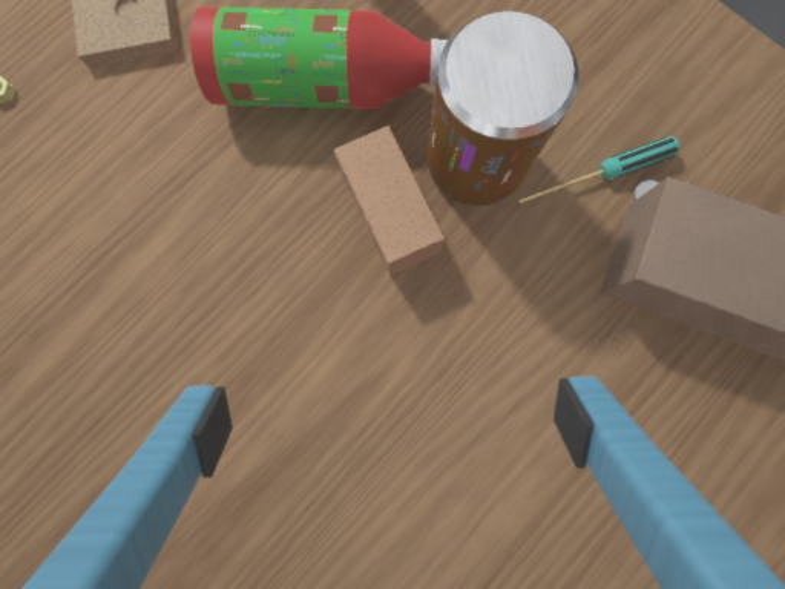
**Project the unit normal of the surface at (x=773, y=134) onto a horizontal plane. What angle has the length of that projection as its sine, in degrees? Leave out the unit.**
0

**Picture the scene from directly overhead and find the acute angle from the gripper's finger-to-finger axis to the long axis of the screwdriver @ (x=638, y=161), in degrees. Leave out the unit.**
19

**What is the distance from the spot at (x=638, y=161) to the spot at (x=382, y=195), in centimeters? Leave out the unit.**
18.5

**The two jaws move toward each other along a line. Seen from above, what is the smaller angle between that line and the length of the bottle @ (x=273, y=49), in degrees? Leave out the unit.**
4

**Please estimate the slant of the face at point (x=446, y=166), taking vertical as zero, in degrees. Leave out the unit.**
0

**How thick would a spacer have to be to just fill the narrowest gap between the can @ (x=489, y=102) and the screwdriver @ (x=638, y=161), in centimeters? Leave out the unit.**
0.7

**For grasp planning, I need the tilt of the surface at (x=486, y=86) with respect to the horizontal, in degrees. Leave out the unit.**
0

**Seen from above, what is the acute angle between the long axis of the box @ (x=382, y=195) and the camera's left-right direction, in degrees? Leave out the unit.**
65

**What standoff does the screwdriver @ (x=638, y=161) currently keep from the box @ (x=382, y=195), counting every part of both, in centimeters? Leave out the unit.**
6.5

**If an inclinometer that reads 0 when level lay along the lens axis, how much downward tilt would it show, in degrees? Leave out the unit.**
81

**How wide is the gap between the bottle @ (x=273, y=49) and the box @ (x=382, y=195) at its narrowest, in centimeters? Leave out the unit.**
2.2

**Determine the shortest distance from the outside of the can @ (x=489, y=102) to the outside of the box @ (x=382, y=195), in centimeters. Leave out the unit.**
1.8

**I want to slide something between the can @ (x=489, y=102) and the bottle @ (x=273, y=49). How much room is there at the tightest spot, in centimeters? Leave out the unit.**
1.1

